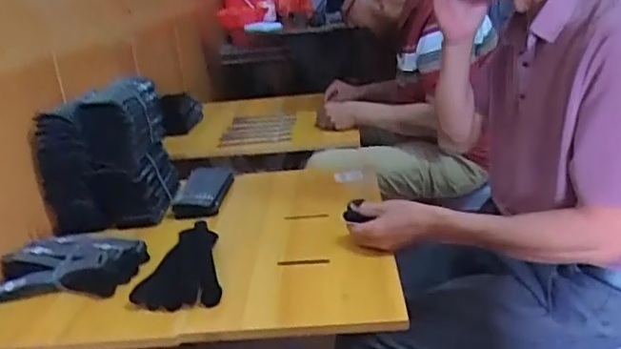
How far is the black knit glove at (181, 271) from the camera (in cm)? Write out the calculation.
Endpoints: (129, 295), (222, 294)
Physical size ≈ 14.0 cm
Apparent size = √((222 − 129)² + (295 − 294)²) = 93 px
Focal length ≈ 560 px
Distance = focal length × physical size / apparent size = 560 × 14.0 / 93 = 84.3 cm
